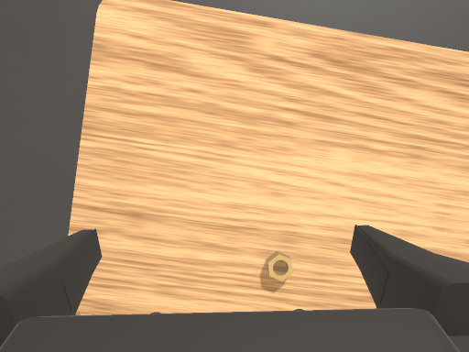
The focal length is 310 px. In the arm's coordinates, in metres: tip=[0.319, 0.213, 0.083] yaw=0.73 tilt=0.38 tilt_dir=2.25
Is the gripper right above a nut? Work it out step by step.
Nut: pixel (285, 270)
Where the gripper would land: (225, 223)
Error right in the picture ≈ 0.033 m
Error up in the picture ≈ -0.025 m
Picture right, in the arm's axes = (cos(yaw), sin(yaw)) = (cos(0.73), sin(0.73)) = (0.745, 0.667)
Picture up, in the arm's axes = (-sin(yaw), cos(yaw)) = (-0.667, 0.745)
Move = error right × picture right + error up × picture up = 0.033 × (0.745, 0.667) + (-0.025) × (-0.667, 0.745) = (0.041, 0.003) m
New position = tip + move = (0.319, 0.213) + (0.041, 0.003) = (0.360, 0.216) m
Distance to move = √(0.041² + 0.003²) = 0.041 m
Lined up (within 0.02 m)? 0.041 ≥ 0.02, so no
